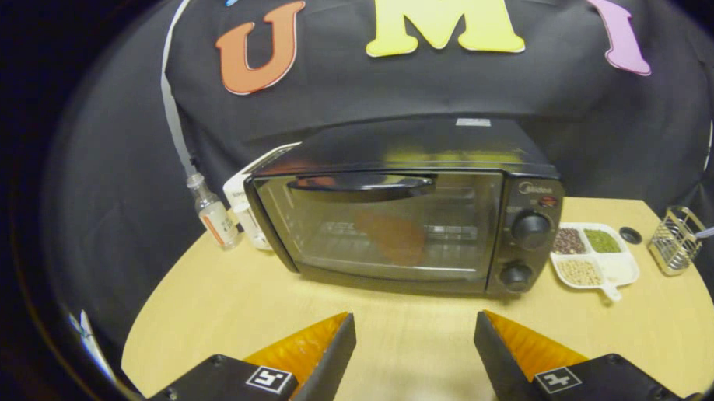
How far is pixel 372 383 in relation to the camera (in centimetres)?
19.5

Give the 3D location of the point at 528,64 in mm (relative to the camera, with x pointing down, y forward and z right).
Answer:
(-369, 376, 345)

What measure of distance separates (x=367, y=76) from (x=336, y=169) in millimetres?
410

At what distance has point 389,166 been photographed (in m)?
0.217

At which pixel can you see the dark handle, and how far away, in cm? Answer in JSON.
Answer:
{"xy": [365, 185], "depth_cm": 21.1}

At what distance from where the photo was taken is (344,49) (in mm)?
501

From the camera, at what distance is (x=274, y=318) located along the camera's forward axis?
0.313 metres

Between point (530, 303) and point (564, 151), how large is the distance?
452mm

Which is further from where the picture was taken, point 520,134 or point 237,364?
point 520,134

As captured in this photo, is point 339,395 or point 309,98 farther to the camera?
point 309,98

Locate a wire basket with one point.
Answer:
[674, 239]

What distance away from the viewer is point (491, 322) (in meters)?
0.107

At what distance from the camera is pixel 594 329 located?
151 millimetres

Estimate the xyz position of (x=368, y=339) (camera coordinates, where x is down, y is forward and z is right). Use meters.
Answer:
(0.187, 0.256, 0.004)

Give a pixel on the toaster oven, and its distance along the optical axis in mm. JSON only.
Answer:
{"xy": [411, 208], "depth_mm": 232}

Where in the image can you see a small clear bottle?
(212, 214)

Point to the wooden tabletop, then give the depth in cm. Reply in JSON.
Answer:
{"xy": [411, 324], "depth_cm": 26.3}

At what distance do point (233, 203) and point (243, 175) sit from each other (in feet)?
0.207

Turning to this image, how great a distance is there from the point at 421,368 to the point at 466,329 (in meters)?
0.078

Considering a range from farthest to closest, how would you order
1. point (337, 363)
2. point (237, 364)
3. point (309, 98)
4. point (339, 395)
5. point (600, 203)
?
point (309, 98)
point (600, 203)
point (339, 395)
point (337, 363)
point (237, 364)

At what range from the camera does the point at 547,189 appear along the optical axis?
0.513 feet

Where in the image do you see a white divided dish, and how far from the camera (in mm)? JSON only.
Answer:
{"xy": [617, 269], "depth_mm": 192}

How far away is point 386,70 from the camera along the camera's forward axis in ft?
1.649
